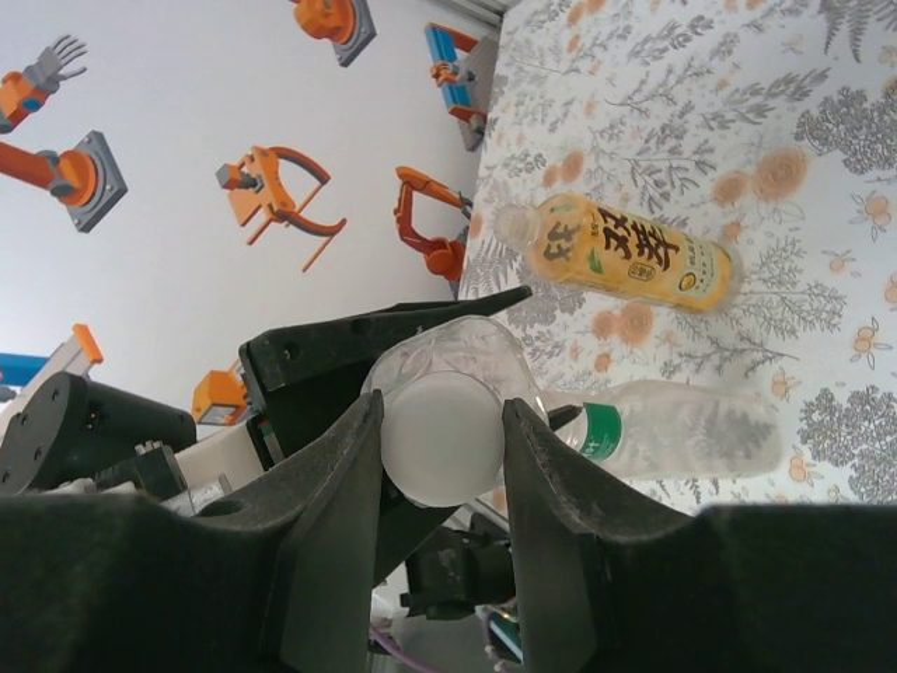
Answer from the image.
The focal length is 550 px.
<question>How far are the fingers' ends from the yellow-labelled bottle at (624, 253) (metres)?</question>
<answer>0.264</answer>
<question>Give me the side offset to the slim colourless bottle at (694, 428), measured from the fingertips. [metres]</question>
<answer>right 0.170</answer>
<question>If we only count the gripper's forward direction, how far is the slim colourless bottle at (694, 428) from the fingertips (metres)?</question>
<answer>0.115</answer>
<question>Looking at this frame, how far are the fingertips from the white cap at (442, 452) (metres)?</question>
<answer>0.014</answer>
